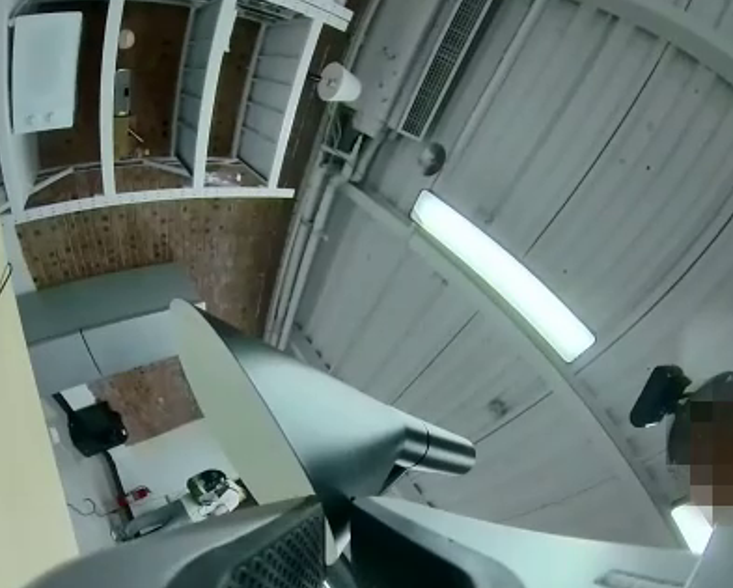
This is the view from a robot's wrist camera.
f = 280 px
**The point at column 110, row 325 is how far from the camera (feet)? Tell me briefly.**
Around 4.4 ft.

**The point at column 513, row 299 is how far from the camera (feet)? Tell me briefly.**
Around 4.5 ft.

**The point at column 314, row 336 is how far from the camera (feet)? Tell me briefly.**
Around 11.1 ft.

